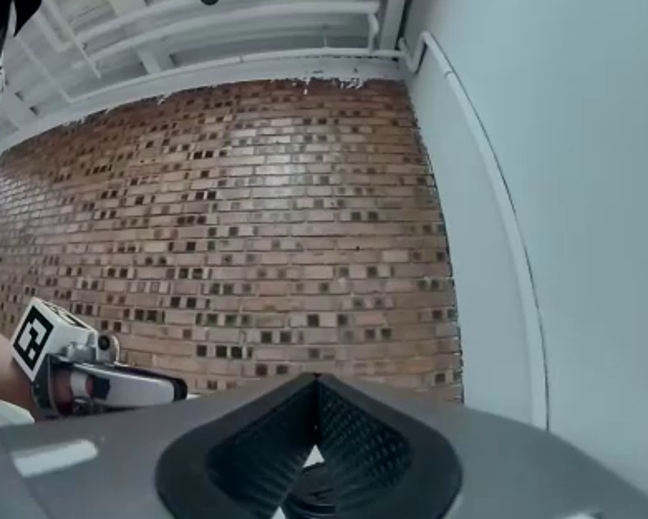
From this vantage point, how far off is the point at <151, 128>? 1179 mm
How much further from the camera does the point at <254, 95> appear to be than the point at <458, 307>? 316 mm
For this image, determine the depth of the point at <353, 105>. 1216 mm
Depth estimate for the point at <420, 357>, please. 877 mm
